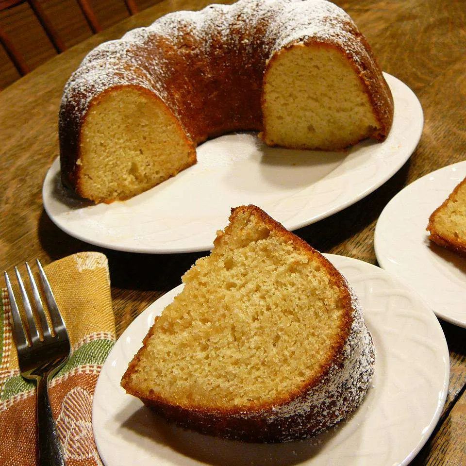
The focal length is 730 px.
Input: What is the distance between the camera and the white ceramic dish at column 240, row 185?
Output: approximately 617mm
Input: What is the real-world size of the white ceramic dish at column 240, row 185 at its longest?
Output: approximately 300mm
